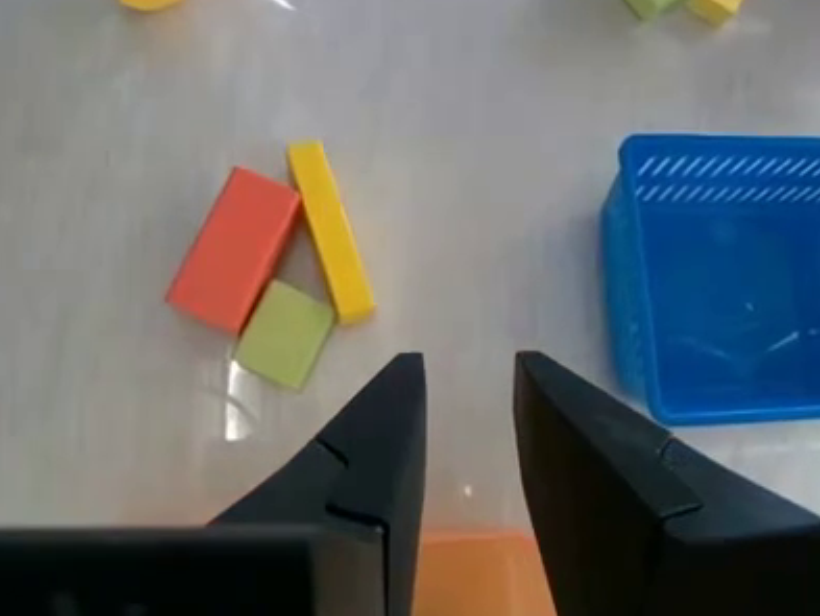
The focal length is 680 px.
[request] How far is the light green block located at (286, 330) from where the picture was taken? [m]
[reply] About 0.272 metres
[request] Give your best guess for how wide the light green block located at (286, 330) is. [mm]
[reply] About 30 millimetres
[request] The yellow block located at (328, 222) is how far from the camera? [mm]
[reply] About 277 millimetres
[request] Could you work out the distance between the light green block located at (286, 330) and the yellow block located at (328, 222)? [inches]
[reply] About 1.8 inches
